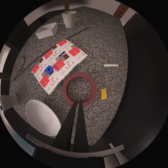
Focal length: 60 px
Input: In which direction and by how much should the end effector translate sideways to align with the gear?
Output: 4 in left
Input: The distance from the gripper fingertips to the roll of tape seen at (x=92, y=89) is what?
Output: 2 in
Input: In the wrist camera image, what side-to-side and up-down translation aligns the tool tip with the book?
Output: 2 in left, then 3 in up
